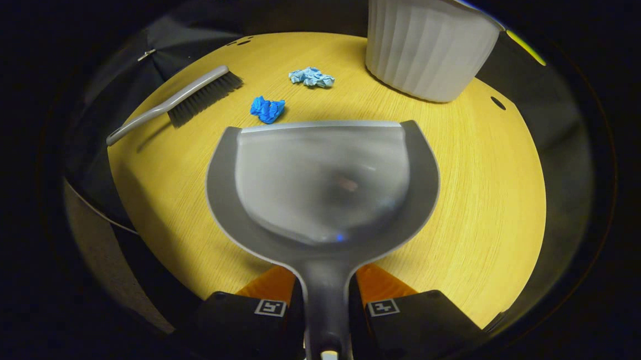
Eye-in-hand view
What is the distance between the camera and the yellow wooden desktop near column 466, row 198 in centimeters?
16.1

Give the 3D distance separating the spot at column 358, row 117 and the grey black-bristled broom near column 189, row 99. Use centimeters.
27.5

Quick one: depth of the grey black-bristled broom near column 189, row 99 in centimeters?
20.6

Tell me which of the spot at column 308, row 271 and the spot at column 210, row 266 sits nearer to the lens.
spot at column 308, row 271

